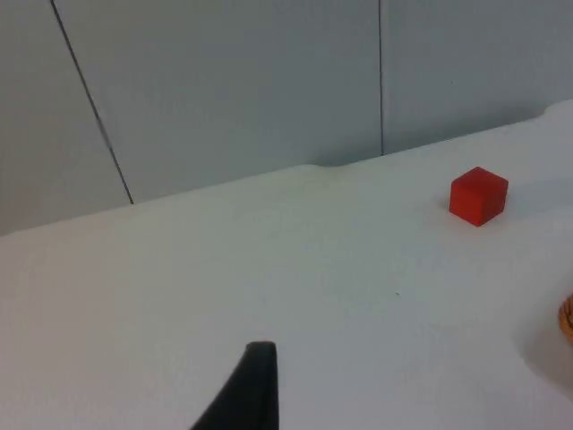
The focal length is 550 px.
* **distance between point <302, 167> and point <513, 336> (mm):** 415
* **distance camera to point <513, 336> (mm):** 561
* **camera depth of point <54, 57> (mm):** 676
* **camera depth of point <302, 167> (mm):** 858
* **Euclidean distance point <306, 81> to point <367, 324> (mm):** 368
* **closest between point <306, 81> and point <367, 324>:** point <367, 324>
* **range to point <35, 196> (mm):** 787
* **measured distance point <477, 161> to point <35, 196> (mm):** 641
